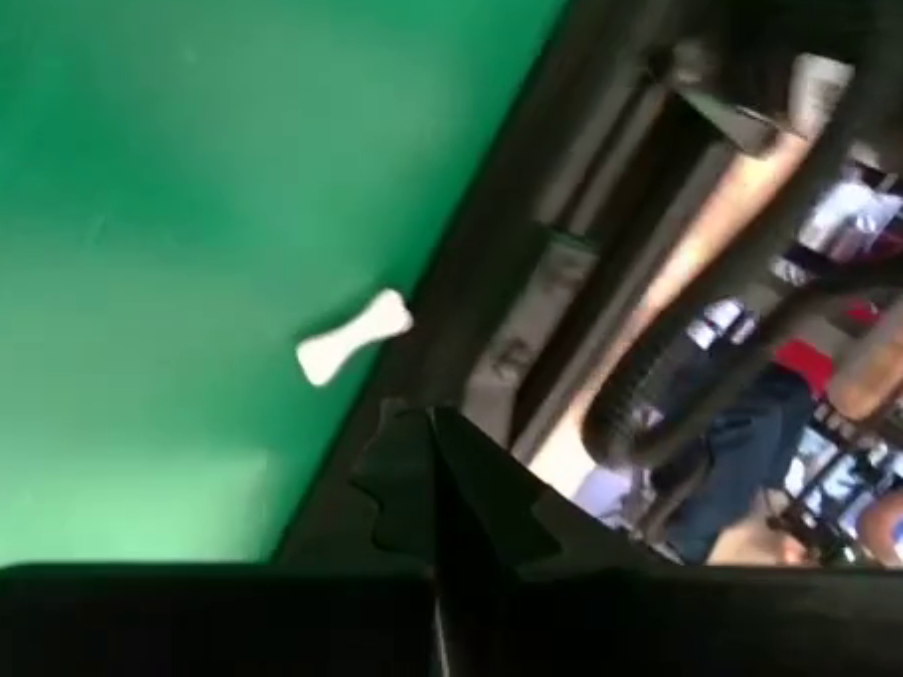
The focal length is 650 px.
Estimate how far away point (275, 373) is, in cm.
11.8
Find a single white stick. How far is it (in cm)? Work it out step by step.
Pixel: (357, 339)
Edge pixels: (302, 369), (405, 304)
Span in pixels = sqrt((405 - 302)^2 + (369 - 304)^2) = 122 px
Actual span ≈ 2.4 cm
Distance = focal length * actual span / span in pixels = 650 * 2.4 / 122 = 12.8 cm
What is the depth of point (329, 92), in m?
0.09
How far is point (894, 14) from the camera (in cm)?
8.4
